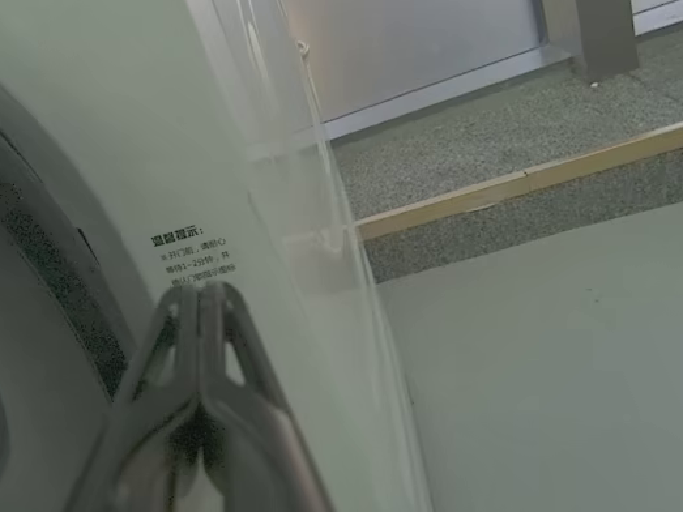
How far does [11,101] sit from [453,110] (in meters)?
1.07

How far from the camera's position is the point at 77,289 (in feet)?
0.75

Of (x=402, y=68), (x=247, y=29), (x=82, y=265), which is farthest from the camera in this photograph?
(x=402, y=68)

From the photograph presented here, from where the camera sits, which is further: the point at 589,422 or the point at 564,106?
the point at 564,106

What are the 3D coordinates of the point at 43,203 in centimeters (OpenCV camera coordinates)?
(-10.7, -1.9, 21.8)

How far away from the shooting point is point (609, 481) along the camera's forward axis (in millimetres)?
708

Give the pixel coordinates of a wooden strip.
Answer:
(678, 133)

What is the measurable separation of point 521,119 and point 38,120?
1.01 metres

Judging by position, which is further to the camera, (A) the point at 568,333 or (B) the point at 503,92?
(B) the point at 503,92

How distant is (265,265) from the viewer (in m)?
0.28

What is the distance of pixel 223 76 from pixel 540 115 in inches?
38.48

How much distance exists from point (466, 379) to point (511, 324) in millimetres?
114

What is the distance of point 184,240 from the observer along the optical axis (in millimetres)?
271

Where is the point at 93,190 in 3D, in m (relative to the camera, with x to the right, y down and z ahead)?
(-0.104, -0.027, 0.257)

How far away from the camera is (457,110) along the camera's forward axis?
1229mm

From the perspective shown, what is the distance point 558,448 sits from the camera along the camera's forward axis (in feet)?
2.48

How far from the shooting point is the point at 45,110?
0.24 metres

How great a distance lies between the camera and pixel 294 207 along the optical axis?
338 mm
